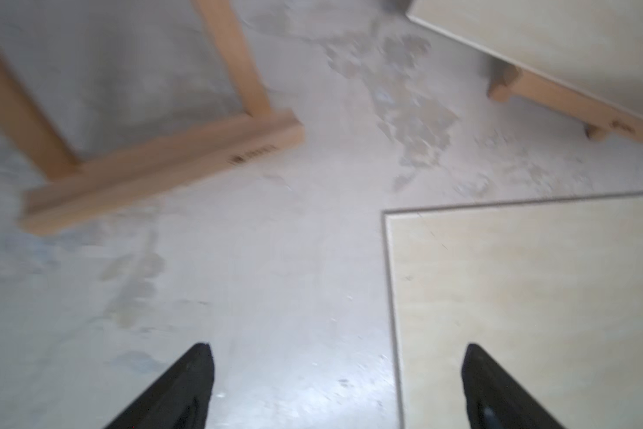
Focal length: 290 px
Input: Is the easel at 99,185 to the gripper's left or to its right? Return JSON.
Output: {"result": "left"}
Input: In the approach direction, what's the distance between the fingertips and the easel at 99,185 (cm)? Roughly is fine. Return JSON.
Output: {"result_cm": 11}
